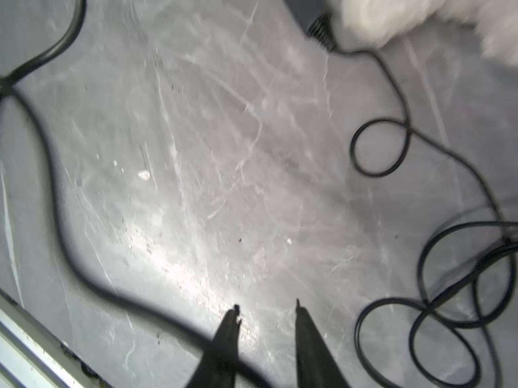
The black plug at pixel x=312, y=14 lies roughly 0.265 meters from the fingertips.
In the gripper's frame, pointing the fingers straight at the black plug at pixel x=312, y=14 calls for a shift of 0.052 meters right and 0.139 meters up.
